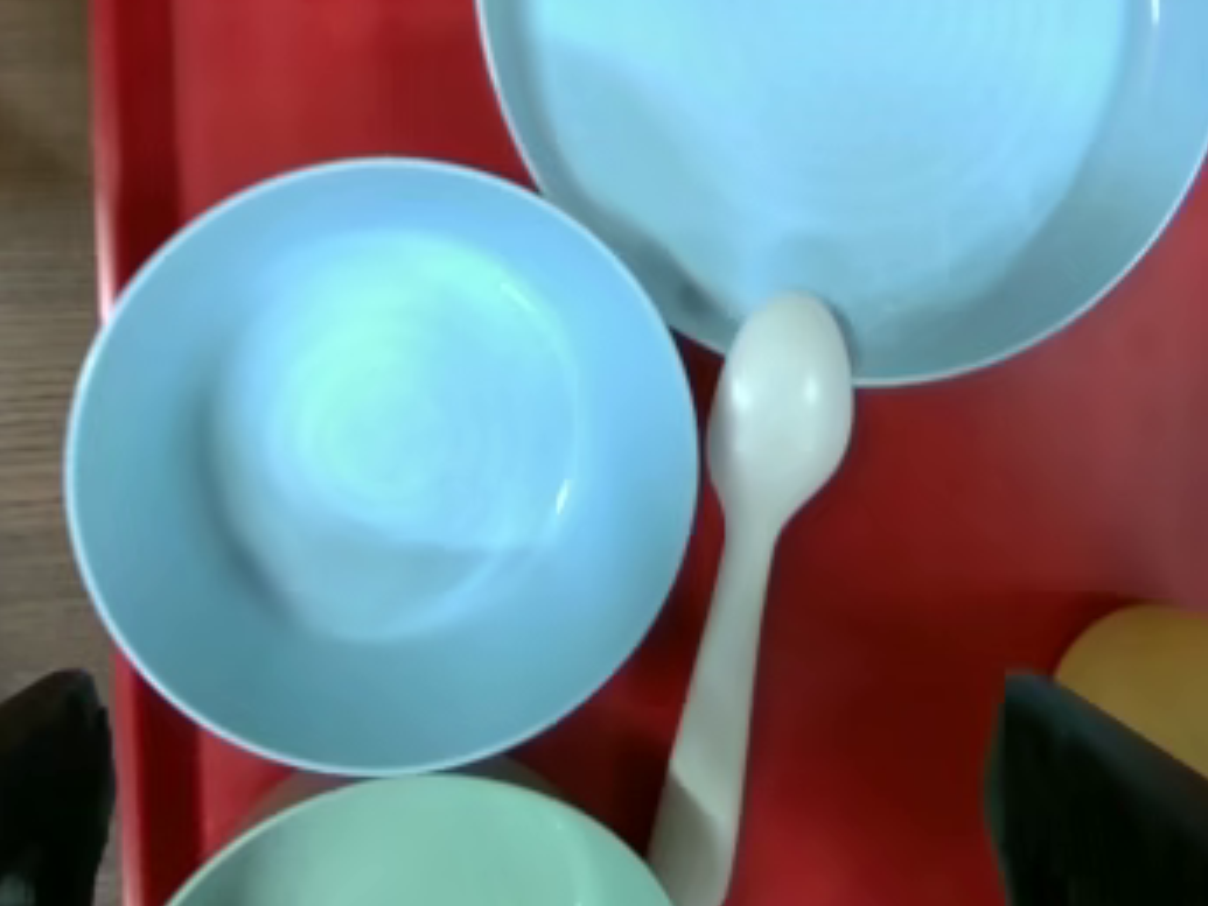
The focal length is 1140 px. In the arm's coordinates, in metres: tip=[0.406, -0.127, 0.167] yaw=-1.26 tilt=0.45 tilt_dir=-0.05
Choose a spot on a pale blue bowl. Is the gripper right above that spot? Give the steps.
Pale blue bowl: pixel (383, 435)
Spot straight below the gripper: (428, 448)
Gap right in the picture ≈ -0.010 m
Gap up in the picture ≈ 0.003 m
Picture right, in the arm's axes = (cos(yaw), sin(yaw)) = (cos(-1.26), sin(-1.26)) = (0.306, -0.952)
Picture up, in the arm's axes = (-sin(yaw), cos(yaw)) = (0.952, 0.306)
Move = gap right × picture right + gap up × picture up = -0.010 × (0.306, -0.952) + 0.003 × (0.952, 0.306) = (0.000, 0.010) m
Target = tip + move = (0.406, -0.127) + (0.000, 0.010) = (0.406, -0.117) m
Length of the move = √(0.000² + 0.010²) = 0.010 m
Lined up (within 0.02 m)? 0.010 < 0.02, so yes
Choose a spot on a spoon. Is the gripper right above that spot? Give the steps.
Spoon: pixel (779, 435)
Spot straight below the gripper: (428, 448)
Gap right in the picture ≈ 0.074 m
Gap up in the picture ≈ 0.006 m
Picture right, in the arm's axes = (cos(yaw), sin(yaw)) = (cos(-1.26), sin(-1.26)) = (0.306, -0.952)
Picture up, in the arm's axes = (-sin(yaw), cos(yaw)) = (0.952, 0.306)
Move = gap right × picture right + gap up × picture up = 0.074 × (0.306, -0.952) + 0.006 × (0.952, 0.306) = (0.028, -0.069) m
Target = tip + move = (0.406, -0.127) + (0.028, -0.069) = (0.434, -0.196) m
Length of the move = √(0.028² + (-0.069)²) = 0.074 m
Lined up (within 0.02 m)? 0.074 ≥ 0.02, so no
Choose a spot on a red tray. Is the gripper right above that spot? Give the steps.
Red tray: pixel (1066, 484)
Spot straight below the gripper: (428, 448)
Gap right in the picture ≈ 0.165 m
Gap up in the picture ≈ -0.012 m
Picture right, in the arm's axes = (cos(yaw), sin(yaw)) = (cos(-1.26), sin(-1.26)) = (0.306, -0.952)
Picture up, in the arm's axes = (-sin(yaw), cos(yaw)) = (0.952, 0.306)
Move = gap right × picture right + gap up × picture up = 0.165 × (0.306, -0.952) + (-0.012) × (0.952, 0.306) = (0.039, -0.161) m
Target = tip + move = (0.406, -0.127) + (0.039, -0.161) = (0.445, -0.288) m
Length of the move = √(0.039² + (-0.161)²) = 0.166 m
Lined up (within 0.02 m)? 0.166 ≥ 0.02, so no
